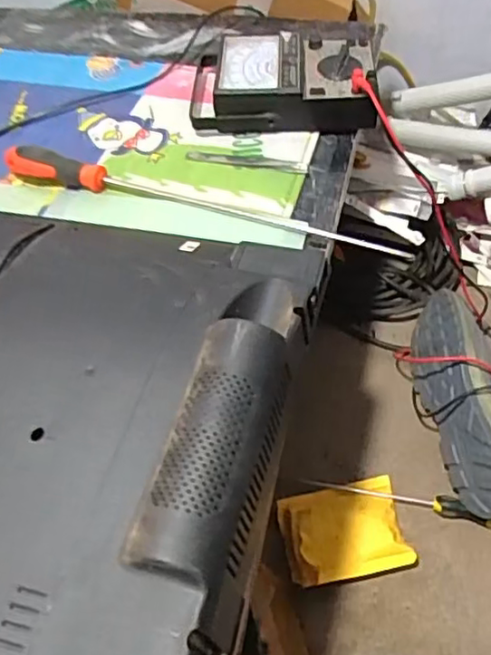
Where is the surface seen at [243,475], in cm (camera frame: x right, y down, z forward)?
(-0.1, 7.8, 34.8)

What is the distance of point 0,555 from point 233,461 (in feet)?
0.41

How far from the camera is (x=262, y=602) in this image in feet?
1.78

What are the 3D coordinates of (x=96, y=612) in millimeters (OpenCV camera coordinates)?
(-70, 134, 319)

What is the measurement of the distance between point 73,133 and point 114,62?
0.445 feet

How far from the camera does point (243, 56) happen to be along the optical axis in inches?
24.26

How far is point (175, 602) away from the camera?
31.4cm

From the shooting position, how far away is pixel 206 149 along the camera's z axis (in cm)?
61.0

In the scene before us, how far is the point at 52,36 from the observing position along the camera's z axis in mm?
756

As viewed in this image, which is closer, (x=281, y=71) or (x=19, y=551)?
(x=19, y=551)

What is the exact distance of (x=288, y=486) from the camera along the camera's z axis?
709 mm

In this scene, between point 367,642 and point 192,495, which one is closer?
point 192,495

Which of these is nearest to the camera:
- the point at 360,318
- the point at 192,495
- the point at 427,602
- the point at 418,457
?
the point at 192,495

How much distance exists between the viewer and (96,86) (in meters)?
0.68

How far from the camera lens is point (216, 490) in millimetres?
334

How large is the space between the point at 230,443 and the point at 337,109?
0.38 metres

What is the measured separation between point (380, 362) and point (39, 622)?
1.821 ft

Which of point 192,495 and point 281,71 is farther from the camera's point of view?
point 281,71

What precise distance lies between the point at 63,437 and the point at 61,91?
1.508ft

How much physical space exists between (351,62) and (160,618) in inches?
20.81

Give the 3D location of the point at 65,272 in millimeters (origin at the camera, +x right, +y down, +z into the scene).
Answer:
(-126, -40, 446)

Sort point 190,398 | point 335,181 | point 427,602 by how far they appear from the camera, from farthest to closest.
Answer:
point 427,602 > point 335,181 > point 190,398

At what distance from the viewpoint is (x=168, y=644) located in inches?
12.00
